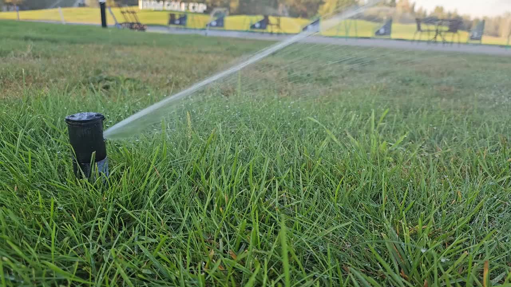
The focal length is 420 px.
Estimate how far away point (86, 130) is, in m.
0.453
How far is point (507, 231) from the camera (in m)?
0.468
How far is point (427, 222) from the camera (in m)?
0.472
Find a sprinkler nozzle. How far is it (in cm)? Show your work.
Location: (87, 143)
Edge pixels: (83, 112), (89, 177)
Apparent size = sqrt((89 - 83)^2 + (177 - 112)^2) = 65 px
Physical size ≈ 7.2 cm
Depth = focal length * physical size / apparent size = 420 * 7.2 / 65 = 46.5 cm
